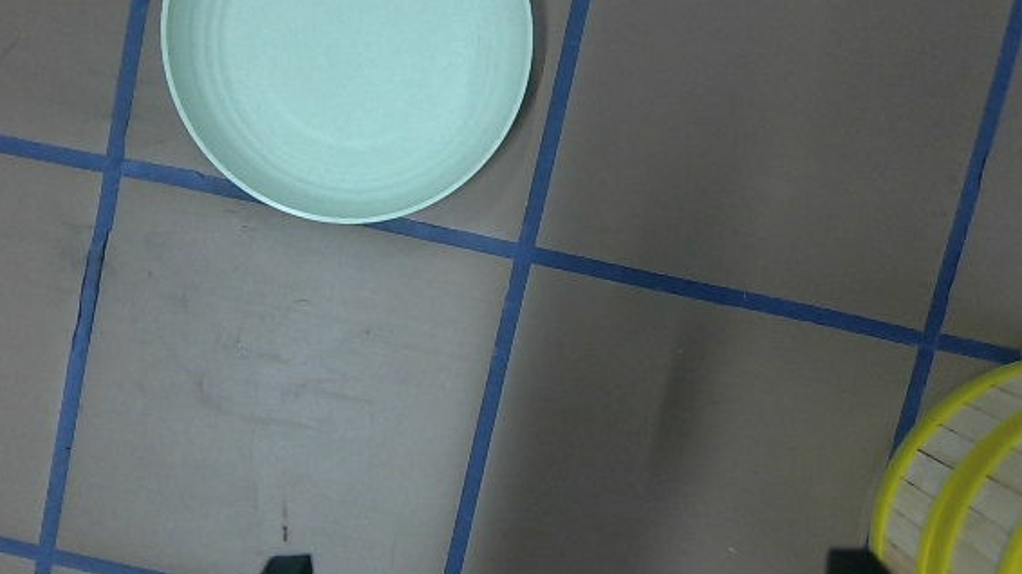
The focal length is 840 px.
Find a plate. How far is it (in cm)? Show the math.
Pixel: (347, 33)
Edge pixels: (161, 34), (533, 34)
Size in pixels = 533 − 161 = 372 px
Real size ≈ 20.2 cm
Depth = focal length × real size ÷ size in pixels = 840 × 20.2 ÷ 372 = 45.6 cm
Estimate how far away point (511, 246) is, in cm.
48.6
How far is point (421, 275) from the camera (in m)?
0.488
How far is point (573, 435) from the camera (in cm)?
49.6
